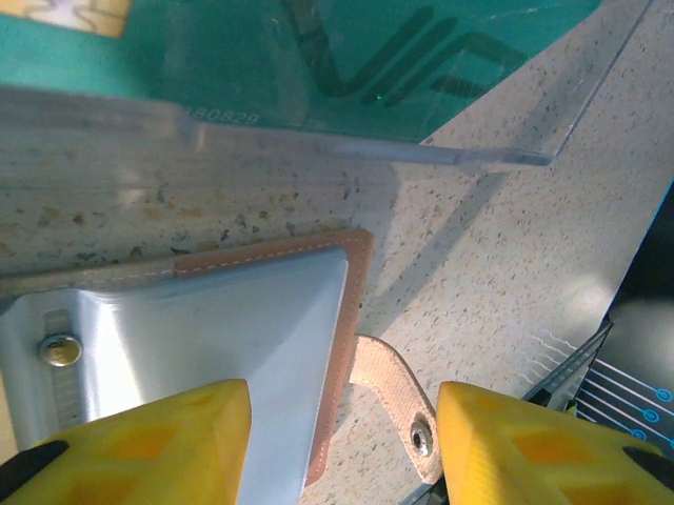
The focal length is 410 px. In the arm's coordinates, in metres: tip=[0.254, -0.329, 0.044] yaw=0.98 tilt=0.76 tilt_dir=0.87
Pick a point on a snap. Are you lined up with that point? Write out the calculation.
Snap: pixel (405, 405)
Spot straight below the gripper: (278, 345)
Gap right in the picture ≈ 0.031 m
Gap up in the picture ≈ -0.032 m
Picture right, in the arm's axes = (cos(yaw), sin(yaw)) = (cos(0.98), sin(0.98)) = (0.557, 0.830)
Picture up, in the arm's axes = (-sin(yaw), cos(yaw)) = (-0.830, 0.557)
Move = gap right × picture right + gap up × picture up = 0.031 × (0.557, 0.830) + (-0.032) × (-0.830, 0.557) = (0.044, 0.008) m
Goal = tip + move = (0.254, -0.329) + (0.044, 0.008) = (0.298, -0.321) m
Distance to move = √(0.044² + 0.008²) = 0.045 m
Lined up (within 0.02 m)? 0.045 ≥ 0.02, so no
